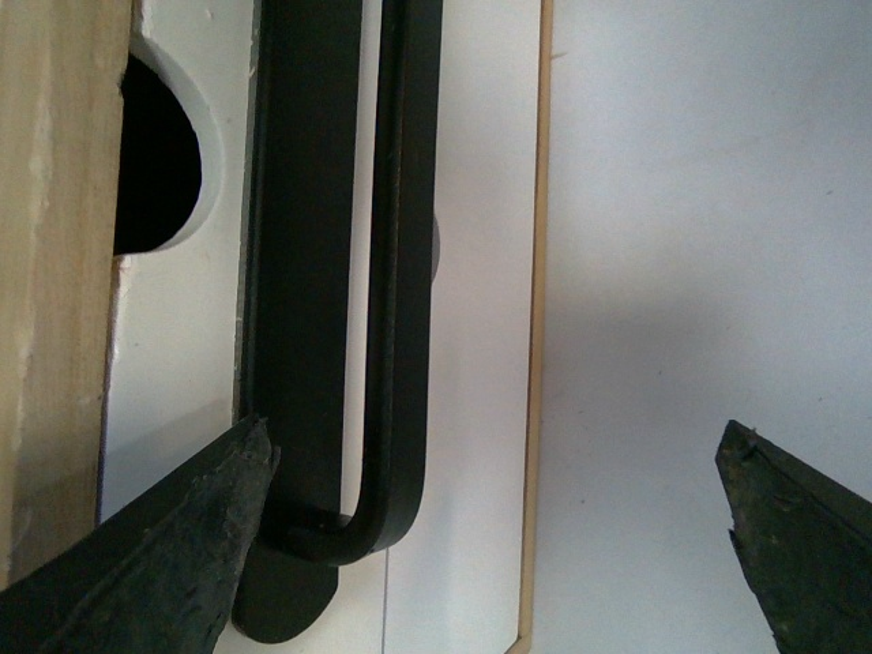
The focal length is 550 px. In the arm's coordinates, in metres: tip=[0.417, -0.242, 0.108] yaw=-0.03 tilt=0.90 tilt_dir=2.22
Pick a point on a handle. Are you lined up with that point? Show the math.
Handle: at (402, 273)
Where the gripper would land, going straight down: (684, 430)
Offset right in the image: about -0.009 m
Offset up in the image: about 0.032 m
Image right, in the arm's axes = (cos(yaw), sin(yaw)) = (cos(-0.03), sin(-0.03)) = (1.000, -0.030)
Image up, in the arm's axes = (-sin(yaw), cos(yaw)) = (0.030, 1.000)
Move = offset right * image right + offset up * image up = -0.009 * (1.000, -0.030) + 0.032 * (0.030, 1.000) = (-0.008, 0.032) m
Goal = tip + move = (0.417, -0.242) + (-0.008, 0.032) = (0.409, -0.210) m
Distance to move = sqrt((-0.008)^2 + 0.032^2) = 0.033 m
Lined up (within 0.02 m)? 0.033 >= 0.02, so no
